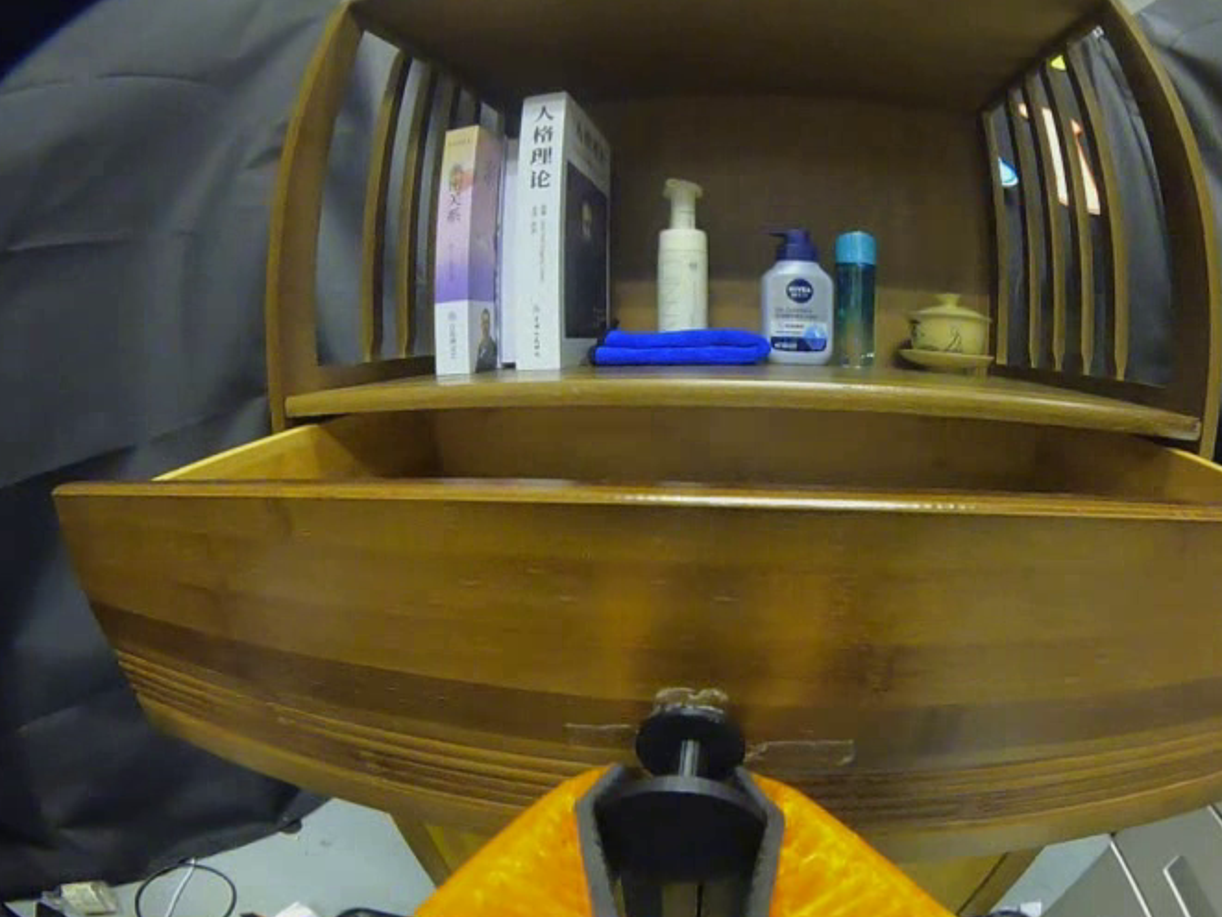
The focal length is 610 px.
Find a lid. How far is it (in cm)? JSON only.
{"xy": [951, 309], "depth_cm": 45.8}
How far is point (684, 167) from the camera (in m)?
0.51
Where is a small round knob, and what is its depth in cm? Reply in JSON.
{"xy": [688, 738], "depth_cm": 14.0}
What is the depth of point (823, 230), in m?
0.52
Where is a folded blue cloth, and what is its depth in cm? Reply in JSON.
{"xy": [681, 346], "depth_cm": 43.2}
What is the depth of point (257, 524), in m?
0.14
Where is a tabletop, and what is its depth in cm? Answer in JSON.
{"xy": [1069, 400], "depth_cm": 26.8}
